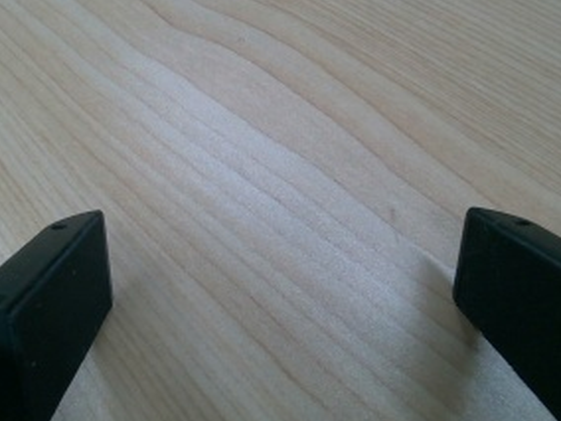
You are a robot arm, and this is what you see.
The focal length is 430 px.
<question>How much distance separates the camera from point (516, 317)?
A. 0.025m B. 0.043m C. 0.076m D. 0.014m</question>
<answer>C. 0.076m</answer>
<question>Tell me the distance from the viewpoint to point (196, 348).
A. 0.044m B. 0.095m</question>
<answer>B. 0.095m</answer>
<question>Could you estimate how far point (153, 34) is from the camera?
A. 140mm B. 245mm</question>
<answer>A. 140mm</answer>
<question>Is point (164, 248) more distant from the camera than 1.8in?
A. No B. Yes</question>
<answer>B. Yes</answer>
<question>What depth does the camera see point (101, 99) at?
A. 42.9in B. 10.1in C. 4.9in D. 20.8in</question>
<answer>C. 4.9in</answer>
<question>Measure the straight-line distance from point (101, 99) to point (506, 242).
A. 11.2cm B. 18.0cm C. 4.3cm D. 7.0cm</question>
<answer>A. 11.2cm</answer>
